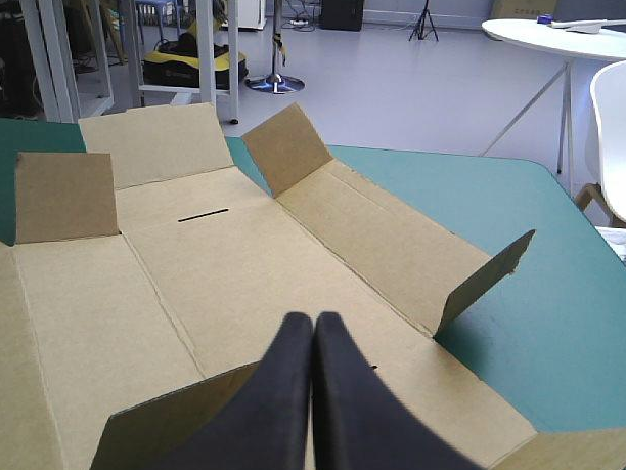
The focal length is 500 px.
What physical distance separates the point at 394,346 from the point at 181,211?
0.292m

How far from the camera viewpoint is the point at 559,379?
0.411m

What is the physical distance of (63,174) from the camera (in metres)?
0.489

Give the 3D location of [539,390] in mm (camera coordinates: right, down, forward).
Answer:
(174, 119, 400)

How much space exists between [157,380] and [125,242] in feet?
0.623

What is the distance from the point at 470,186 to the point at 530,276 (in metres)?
0.203

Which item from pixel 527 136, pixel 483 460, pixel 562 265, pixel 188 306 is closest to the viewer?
pixel 483 460

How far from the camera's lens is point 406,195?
661mm

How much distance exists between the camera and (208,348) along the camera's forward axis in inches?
15.92

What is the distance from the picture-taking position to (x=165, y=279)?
473 mm

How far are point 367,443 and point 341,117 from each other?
3160mm

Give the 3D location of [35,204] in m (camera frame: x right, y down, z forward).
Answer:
(-0.269, -0.030, 0.490)

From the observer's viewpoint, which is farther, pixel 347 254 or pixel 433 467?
pixel 347 254

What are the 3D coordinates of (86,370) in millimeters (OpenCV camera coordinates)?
(-166, 99, 376)

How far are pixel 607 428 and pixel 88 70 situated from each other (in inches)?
134.76

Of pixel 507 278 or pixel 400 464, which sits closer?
pixel 400 464

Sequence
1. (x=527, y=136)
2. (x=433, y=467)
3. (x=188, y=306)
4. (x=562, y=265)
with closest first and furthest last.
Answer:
(x=433, y=467)
(x=188, y=306)
(x=562, y=265)
(x=527, y=136)

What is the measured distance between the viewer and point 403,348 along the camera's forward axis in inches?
16.58

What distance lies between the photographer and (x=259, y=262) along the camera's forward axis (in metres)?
0.506

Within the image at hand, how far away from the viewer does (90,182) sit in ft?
1.643

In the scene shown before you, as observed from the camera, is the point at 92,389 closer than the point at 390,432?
No

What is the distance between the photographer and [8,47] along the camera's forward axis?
2.358 m

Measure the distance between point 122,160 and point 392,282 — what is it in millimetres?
350
